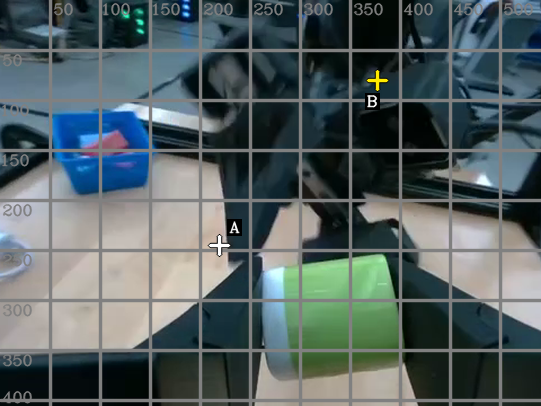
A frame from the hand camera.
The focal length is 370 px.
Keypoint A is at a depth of 43.2cm.
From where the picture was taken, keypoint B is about 20.4cm away.
